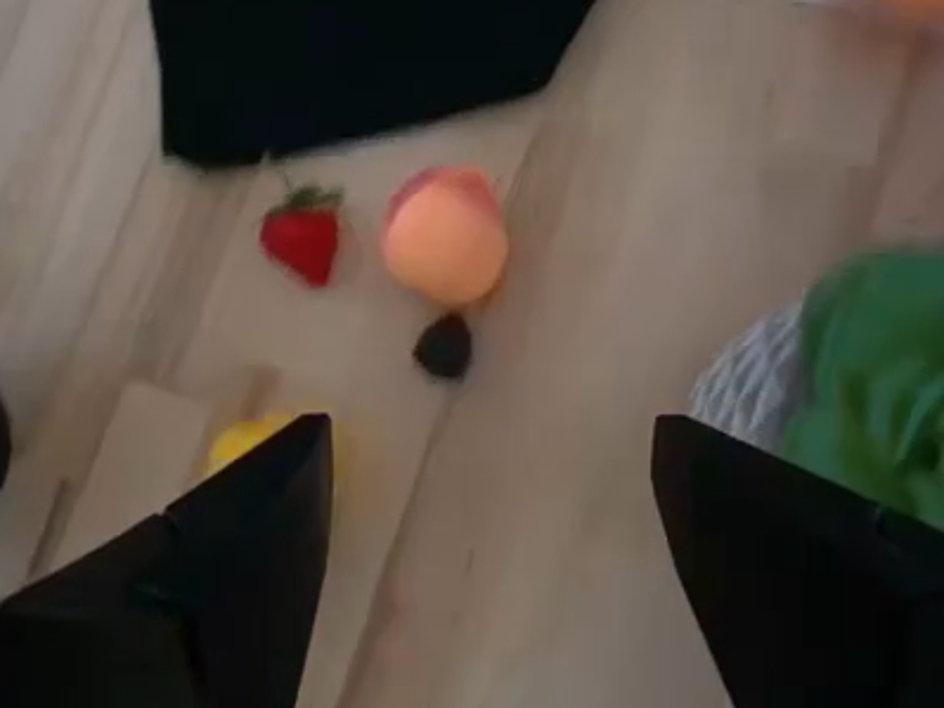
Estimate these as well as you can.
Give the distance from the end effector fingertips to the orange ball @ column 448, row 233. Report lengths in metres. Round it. 0.18
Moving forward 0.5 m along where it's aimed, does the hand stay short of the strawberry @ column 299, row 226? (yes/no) no
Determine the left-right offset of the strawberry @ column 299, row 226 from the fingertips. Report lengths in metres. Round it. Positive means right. -0.06
